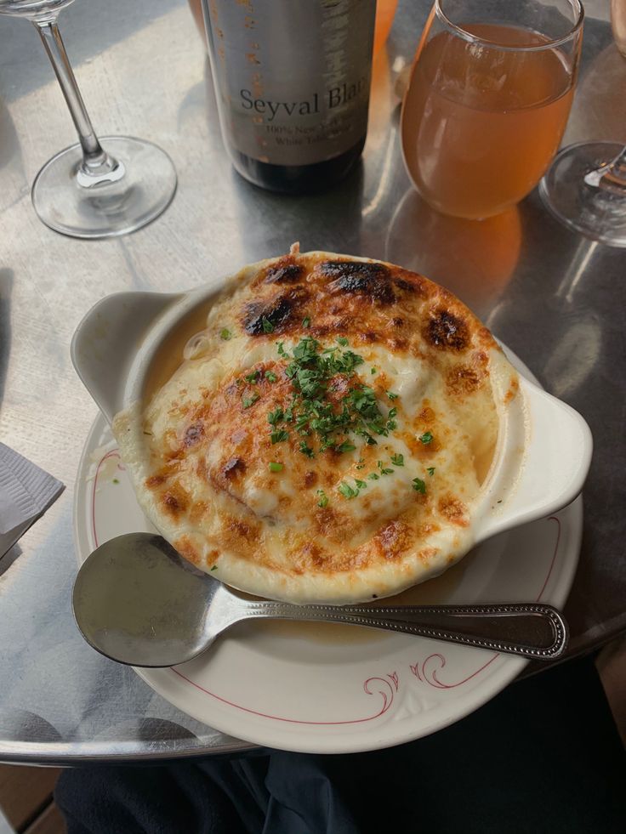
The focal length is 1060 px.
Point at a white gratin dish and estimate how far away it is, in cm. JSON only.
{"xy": [522, 426], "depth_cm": 36.1}
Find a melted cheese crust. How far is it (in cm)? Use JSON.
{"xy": [283, 507], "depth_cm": 35.6}
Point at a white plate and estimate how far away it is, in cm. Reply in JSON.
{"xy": [332, 657], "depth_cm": 36.1}
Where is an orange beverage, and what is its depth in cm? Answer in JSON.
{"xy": [484, 116], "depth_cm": 43.0}
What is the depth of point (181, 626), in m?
0.361
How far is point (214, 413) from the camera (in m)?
0.379
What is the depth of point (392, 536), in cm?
35.3
